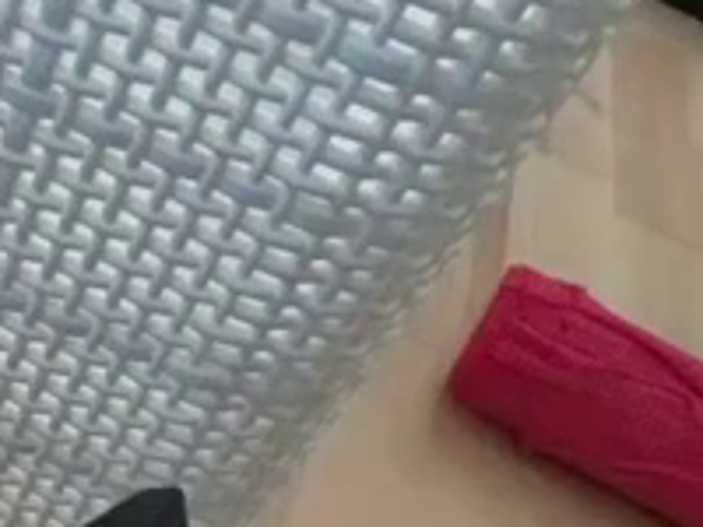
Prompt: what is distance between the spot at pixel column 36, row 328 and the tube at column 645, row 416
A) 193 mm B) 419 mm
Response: A) 193 mm

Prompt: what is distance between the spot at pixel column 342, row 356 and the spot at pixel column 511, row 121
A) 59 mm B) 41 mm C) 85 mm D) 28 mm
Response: B) 41 mm

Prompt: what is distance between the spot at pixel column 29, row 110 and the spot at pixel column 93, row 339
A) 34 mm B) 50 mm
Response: A) 34 mm

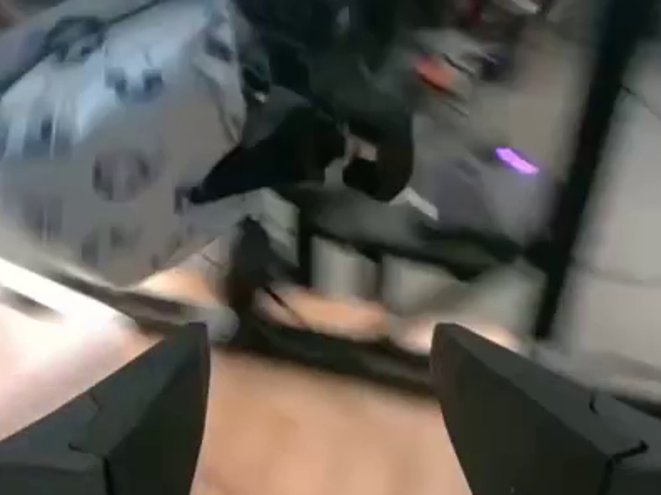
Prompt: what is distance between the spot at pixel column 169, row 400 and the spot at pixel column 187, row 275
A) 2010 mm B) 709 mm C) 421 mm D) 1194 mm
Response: B) 709 mm

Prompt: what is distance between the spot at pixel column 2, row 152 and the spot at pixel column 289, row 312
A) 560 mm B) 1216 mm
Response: A) 560 mm

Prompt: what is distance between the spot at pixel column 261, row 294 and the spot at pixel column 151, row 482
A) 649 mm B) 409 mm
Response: A) 649 mm

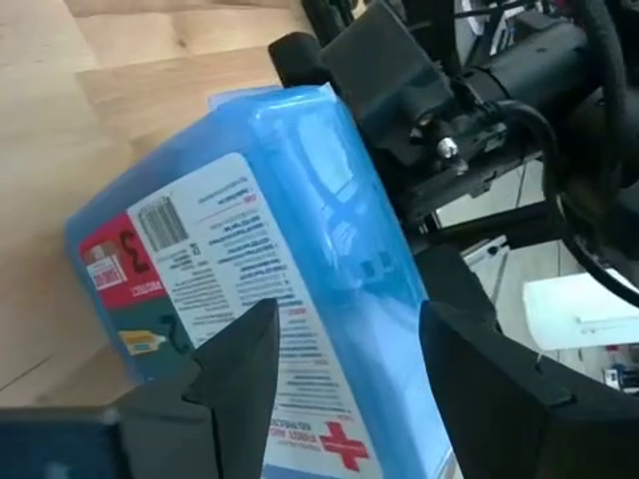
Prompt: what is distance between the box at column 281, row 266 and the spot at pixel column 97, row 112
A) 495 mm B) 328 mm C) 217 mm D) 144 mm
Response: C) 217 mm

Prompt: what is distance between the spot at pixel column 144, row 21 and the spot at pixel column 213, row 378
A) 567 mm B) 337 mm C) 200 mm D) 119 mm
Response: B) 337 mm

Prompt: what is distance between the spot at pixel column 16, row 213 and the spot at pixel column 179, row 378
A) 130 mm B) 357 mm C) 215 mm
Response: C) 215 mm

